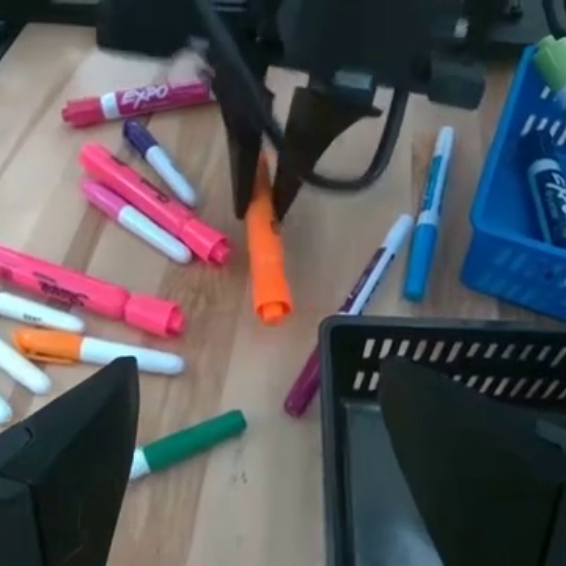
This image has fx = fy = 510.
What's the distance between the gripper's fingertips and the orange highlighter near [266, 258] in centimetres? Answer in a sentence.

I estimate 15.6 centimeters.

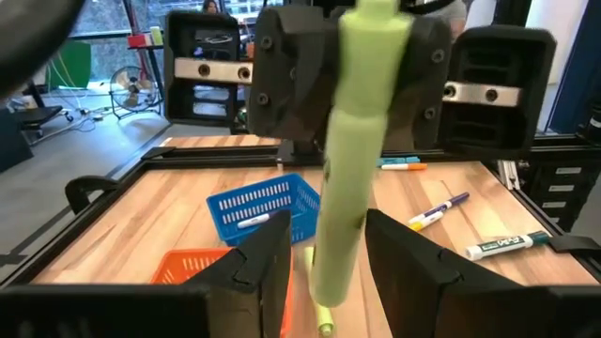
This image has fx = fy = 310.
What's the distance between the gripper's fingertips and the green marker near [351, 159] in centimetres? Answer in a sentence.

I estimate 2.7 centimeters.

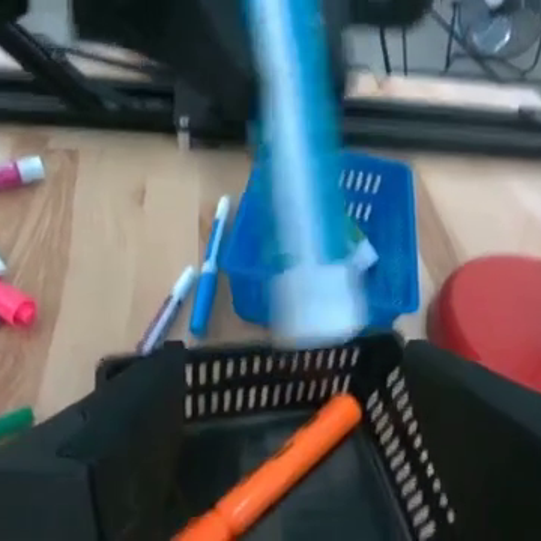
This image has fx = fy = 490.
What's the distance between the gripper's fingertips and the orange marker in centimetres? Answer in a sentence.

I estimate 14.7 centimeters.

